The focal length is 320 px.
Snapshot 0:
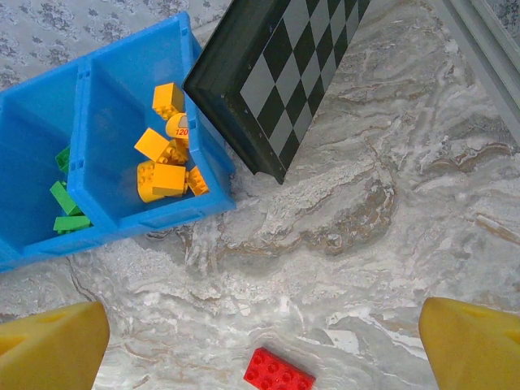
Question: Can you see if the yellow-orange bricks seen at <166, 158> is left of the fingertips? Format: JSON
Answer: {"answer": true}

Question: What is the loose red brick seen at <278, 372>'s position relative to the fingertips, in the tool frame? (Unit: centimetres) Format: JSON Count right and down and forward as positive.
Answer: {"right_cm": 1.7, "down_cm": 21.5, "forward_cm": 13.5}

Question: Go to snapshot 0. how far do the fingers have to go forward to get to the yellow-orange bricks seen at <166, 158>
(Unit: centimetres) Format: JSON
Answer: {"answer_cm": 32.0}

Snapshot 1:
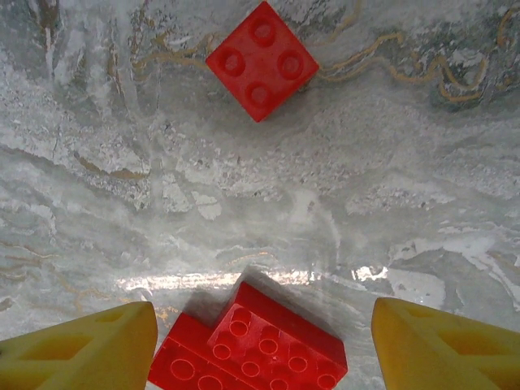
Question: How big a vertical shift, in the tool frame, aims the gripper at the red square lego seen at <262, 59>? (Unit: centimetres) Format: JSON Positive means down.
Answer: {"down_cm": -6.7}

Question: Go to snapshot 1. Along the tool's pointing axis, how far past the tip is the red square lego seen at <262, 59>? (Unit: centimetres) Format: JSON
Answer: {"answer_cm": 5.8}

